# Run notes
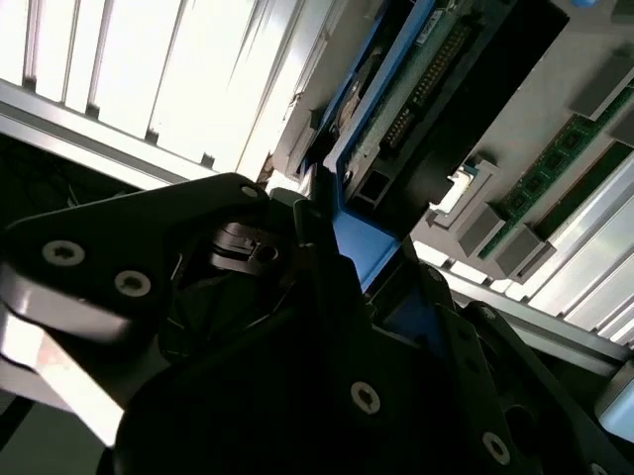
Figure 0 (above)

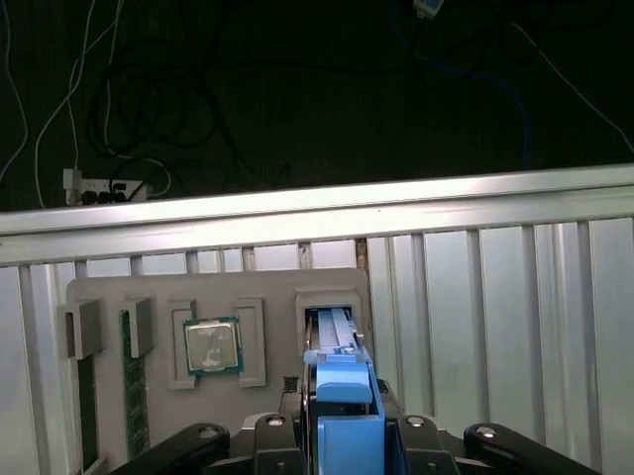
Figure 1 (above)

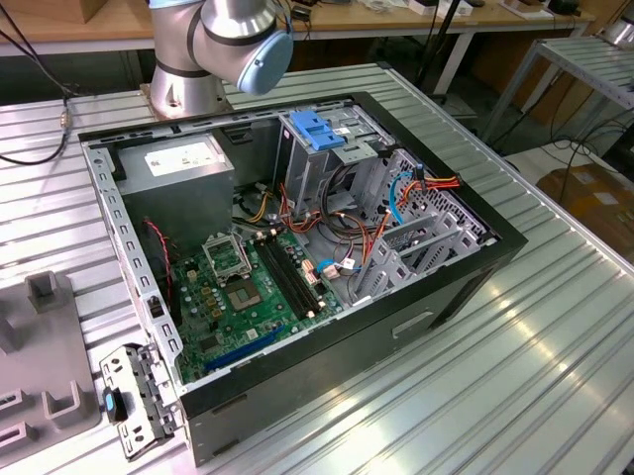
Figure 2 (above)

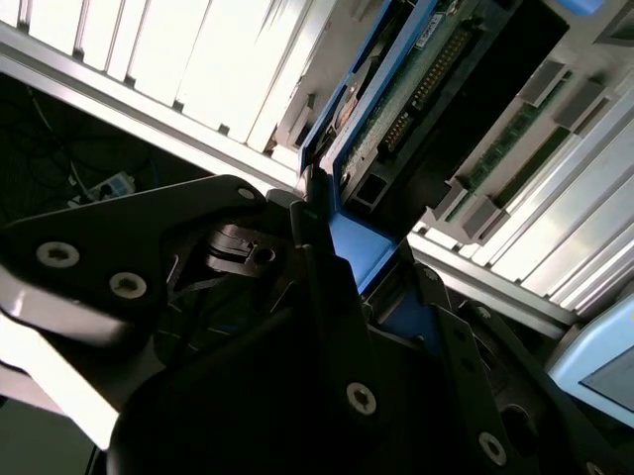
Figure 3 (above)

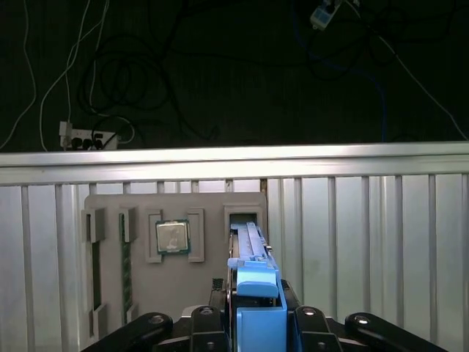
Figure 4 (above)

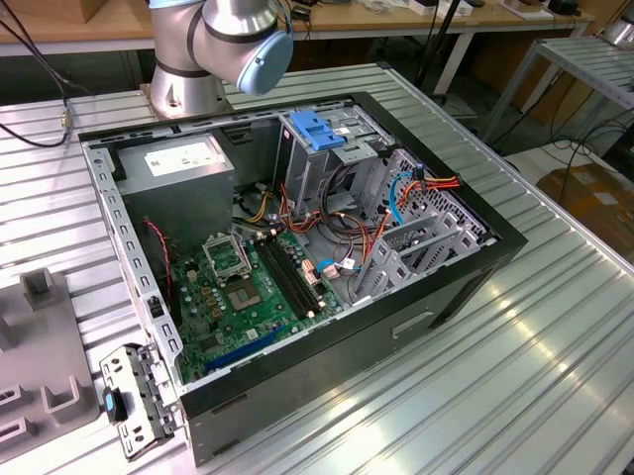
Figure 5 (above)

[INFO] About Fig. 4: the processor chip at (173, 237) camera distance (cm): 32
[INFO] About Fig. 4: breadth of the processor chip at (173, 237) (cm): 4
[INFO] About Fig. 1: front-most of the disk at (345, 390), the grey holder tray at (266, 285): disk
